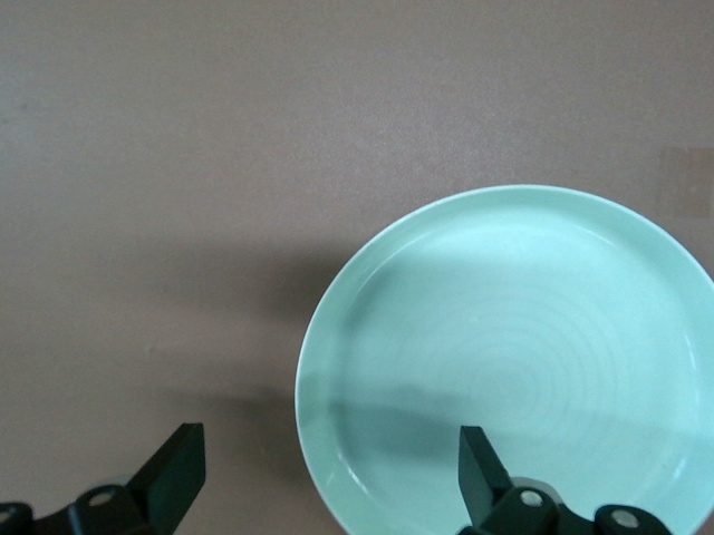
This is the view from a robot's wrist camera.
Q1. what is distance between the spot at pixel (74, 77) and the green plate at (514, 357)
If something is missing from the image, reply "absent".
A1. About 0.235 m apart.

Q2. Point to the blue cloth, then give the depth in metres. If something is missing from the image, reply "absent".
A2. absent

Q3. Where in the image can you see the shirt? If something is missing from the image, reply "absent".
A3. absent

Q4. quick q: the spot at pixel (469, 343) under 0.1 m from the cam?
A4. no

